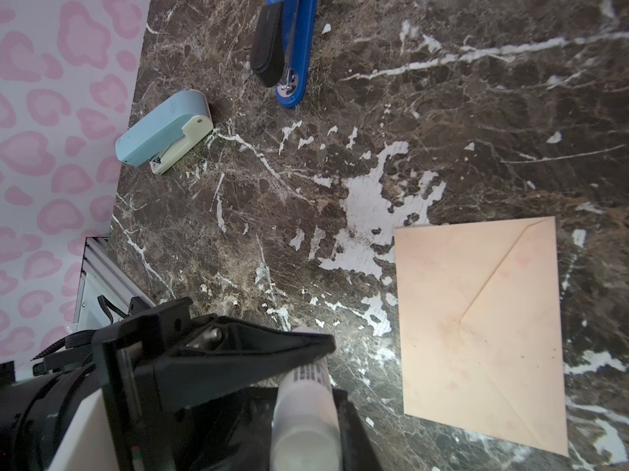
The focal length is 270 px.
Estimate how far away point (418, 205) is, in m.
0.243
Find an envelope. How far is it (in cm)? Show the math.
Location: (479, 325)
Edge pixels: (474, 223), (486, 435)
Span in the image = √((486 − 474)² + (435 − 223)²) = 212 px
Actual span ≈ 16.1 cm
Distance = focal length × actual span ÷ span in the image = 270 × 16.1 ÷ 212 = 20.5 cm
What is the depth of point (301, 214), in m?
0.306
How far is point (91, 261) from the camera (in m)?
0.570
